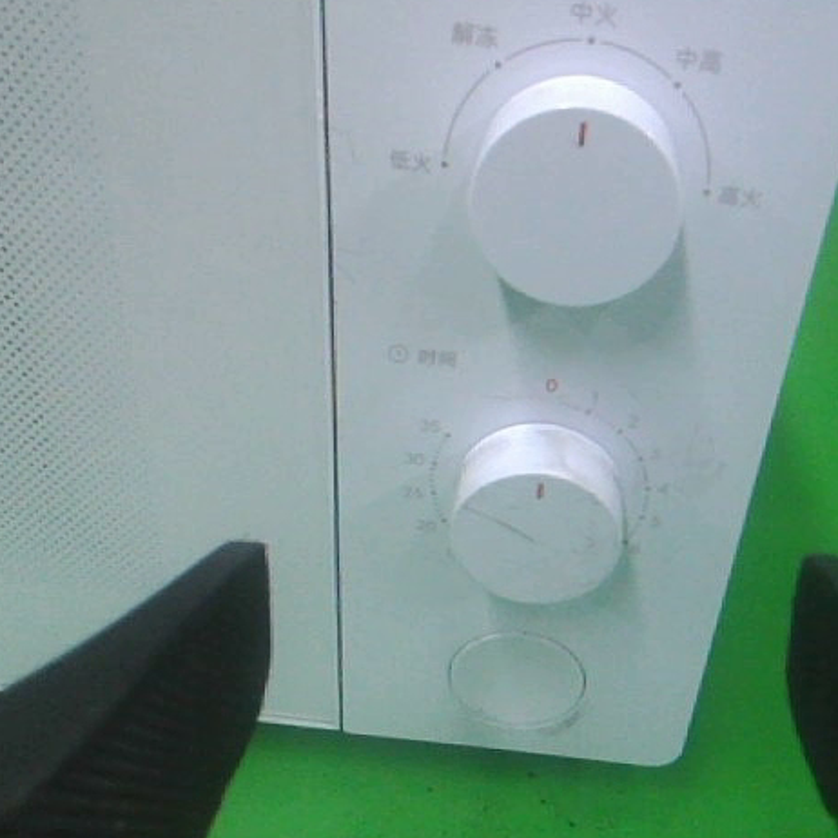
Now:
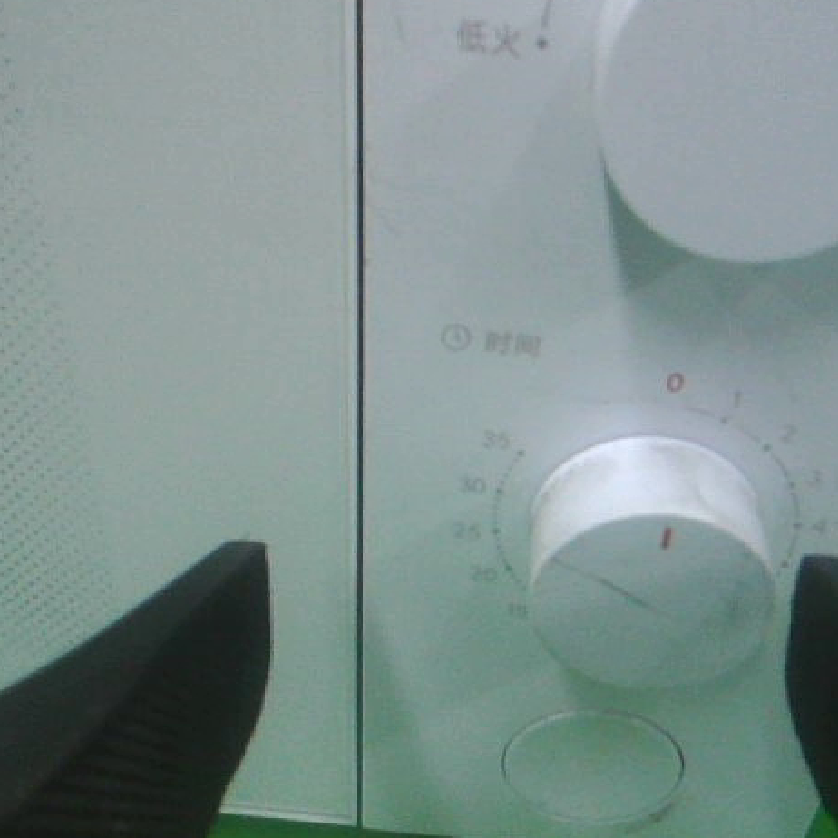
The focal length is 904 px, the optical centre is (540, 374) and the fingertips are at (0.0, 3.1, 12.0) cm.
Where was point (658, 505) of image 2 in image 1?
[534, 468]
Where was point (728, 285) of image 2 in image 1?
[578, 318]
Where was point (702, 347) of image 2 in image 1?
[568, 361]
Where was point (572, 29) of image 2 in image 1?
[463, 157]
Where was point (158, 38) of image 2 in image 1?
[198, 158]
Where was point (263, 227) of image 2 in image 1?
[266, 281]
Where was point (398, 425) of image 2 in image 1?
[360, 416]
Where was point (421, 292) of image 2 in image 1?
[373, 323]
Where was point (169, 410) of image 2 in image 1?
[201, 411]
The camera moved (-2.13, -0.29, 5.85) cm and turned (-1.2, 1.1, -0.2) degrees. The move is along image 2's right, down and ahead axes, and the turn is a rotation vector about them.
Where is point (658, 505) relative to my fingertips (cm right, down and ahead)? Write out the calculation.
Same point in image 1: (534, 468)
Lens distortion: small
With the camera's turn undone = (534, 468) rotated by (1.2, -1.1, 0.2) degrees = (516, 449)
Shift in x = 516 − 658 = -142 px
Pixels from centre = 516 − 540 = -24 px
Depth = (focal length × move right − pixels from centre × move ahead) ÷ shift = (904 × (-2.13) − (-24) × 5.85) ÷ (-142) = (-1925.52 − (-140.4)) ÷ (-142) = -1785.12 ÷ (-142) = 12.6 cm
Right of the camera = (x − centre x) × depth ÷ focal length = (658 − 540) × 12.6 ÷ 904 = 1.6 cm
Down from the camera = (y − centre y) × depth ÷ focal length = (505 − 374) × 12.6 ÷ 904 = 1.8 cm
From the fingertips = (right, down, depth) − fingertips = (1.6, 1.8, 12.6) − (0.0, 3.1, 12.0) = (1.6, -1.3, 0.6) cm
Is that point where the fingertips would close? maybe
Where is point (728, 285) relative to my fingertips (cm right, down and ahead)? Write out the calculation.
Same point in image 1: (578, 318)
Lens distortion: small
With the camera's turn undone = (578, 318) rotated by (1.2, -1.1, 0.2) degrees = (561, 299)
Shift in x = 561 − 728 = -167 px
Pixels from centre = 561 − 540 = 21 px
Depth = (focal length × move right − pixels from centre × move ahead) ÷ shift = (904 × (-2.13) − 21 × 5.85) ÷ (-167) = (-1925.52 − 122.85) ÷ (-167) = -2048.37 ÷ (-167) = 12.3 cm
Right of the camera = (x − centre x) × depth ÷ focal length = (728 − 540) × 12.3 ÷ 904 = 2.6 cm
Down from the camera = (y − centre y) × depth ÷ focal length = (285 − 374) × 12.3 ÷ 904 = -1.2 cm
From the fingertips = (right, down, depth) − fingertips = (2.6, -1.2, 12.3) − (0.0, 3.1, 12.0) = (2.6, -4.3, 0.3) cm
Is that point where the fingertips would close? no
